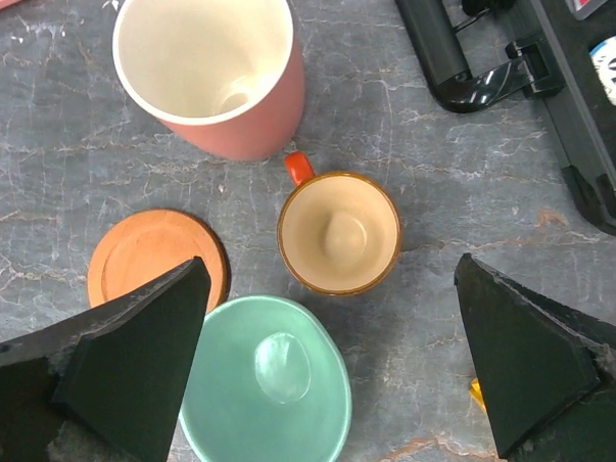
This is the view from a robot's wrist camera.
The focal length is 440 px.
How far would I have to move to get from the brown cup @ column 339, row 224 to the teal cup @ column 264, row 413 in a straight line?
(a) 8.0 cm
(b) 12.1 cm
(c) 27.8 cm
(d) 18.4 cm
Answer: b
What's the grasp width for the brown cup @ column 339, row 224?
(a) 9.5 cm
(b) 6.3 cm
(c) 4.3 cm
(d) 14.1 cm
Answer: b
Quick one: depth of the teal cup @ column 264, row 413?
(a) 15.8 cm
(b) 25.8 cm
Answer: b
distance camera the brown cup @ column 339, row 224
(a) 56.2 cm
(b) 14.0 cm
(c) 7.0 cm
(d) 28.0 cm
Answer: d
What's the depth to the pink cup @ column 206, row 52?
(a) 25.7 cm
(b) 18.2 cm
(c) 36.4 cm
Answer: a
